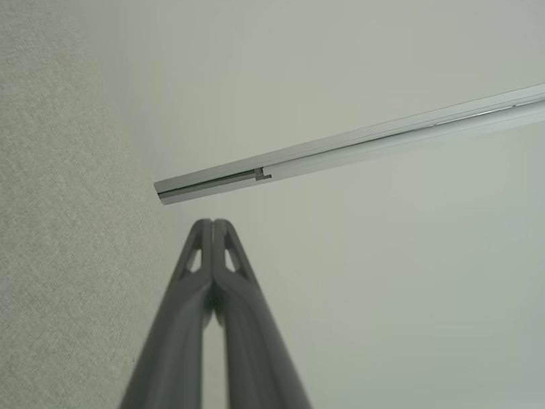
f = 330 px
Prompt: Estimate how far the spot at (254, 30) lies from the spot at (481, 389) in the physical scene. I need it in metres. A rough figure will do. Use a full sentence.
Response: The estimated distance from the spot at (254, 30) to the spot at (481, 389) is 1.18 m.

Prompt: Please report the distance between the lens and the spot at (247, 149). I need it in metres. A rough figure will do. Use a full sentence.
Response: The camera depth at the spot at (247, 149) is 0.69 m.

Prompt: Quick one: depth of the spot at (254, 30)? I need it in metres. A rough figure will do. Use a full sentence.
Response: The depth of the spot at (254, 30) is 0.59 m.

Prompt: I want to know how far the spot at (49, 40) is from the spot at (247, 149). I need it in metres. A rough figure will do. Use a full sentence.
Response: The vector from the spot at (49, 40) to the spot at (247, 149) has a length of 0.46 m.

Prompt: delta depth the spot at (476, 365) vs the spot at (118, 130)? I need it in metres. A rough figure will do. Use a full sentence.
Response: The difference in camera distance, the spot at (476, 365) minus the spot at (118, 130), is 0.66 m.

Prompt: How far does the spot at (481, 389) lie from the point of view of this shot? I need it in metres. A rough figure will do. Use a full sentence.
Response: The camera sees the spot at (481, 389) at a depth of 1.05 m.

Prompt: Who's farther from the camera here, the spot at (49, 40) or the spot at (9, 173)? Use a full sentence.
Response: Comparing the spot at (9, 173) and the spot at (49, 40), the more distant object is the spot at (49, 40).

